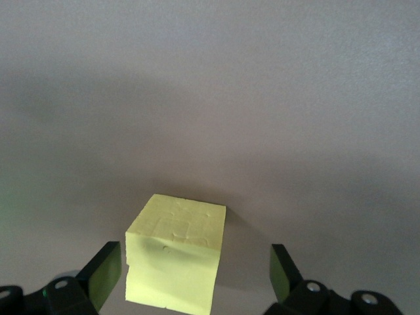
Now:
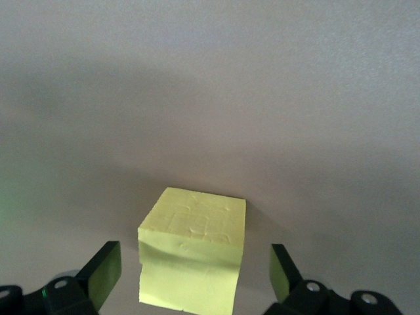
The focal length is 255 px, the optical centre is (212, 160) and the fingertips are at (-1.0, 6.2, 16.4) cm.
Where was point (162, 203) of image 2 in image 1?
[148, 208]
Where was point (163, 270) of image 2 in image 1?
[147, 270]
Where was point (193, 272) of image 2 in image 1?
[175, 273]
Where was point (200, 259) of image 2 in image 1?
[181, 261]
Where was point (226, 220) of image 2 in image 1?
[206, 225]
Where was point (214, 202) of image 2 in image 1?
[197, 208]
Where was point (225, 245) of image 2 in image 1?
[204, 248]
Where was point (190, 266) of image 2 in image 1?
[173, 267]
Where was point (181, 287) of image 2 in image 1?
[164, 286]
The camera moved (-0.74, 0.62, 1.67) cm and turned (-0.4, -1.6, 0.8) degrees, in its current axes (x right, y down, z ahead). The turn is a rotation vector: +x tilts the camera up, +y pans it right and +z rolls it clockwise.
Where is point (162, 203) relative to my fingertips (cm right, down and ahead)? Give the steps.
In image 1: (148, 208)
Lens distortion: small
With the camera's turn undone = (148, 208) rotated by (0.4, 1.6, -0.8) degrees = (156, 207)
Shift in x = 156 - 162 = -6 px, too small to triangulate
Depth by eye ~ 17.6 cm
Right of the camera = (x - centre x) * depth / focal length = (162 - 212) * 17.6 / 255 = -3.5 cm
Down from the camera = (y - centre y) * depth / focal length = (203 - 160) * 17.6 / 255 = 3.0 cm
Offset = (right, down, depth) - fingertips = (-3.5, 3.0, 17.6) - (-1.0, 6.2, 16.4) = (-2.5, -3.2, 1.2) cm
If I closed now, would that point be between the fingertips? no
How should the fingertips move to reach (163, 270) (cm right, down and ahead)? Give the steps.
In image 1: (147, 270)
Lens distortion: small
With the camera's turn undone = (147, 270) rotated by (0.4, 1.6, -0.8) degrees = (156, 268)
Shift in x = 156 - 163 = -7 px, too small to triangulate
Depth by eye ~ 15.5 cm
Right of the camera = (x - centre x) * depth / focal length = (163 - 212) * 15.5 / 255 = -3.0 cm
Down from the camera = (y - centre y) * depth / focal length = (270 - 160) * 15.5 / 255 = 6.7 cm
Offset = (right, down, depth) - fingertips = (-3.0, 6.7, 15.5) - (-1.0, 6.2, 16.4) = (-2.0, 0.5, -0.9) cm
If I closed now, would that point be between the fingertips? yes
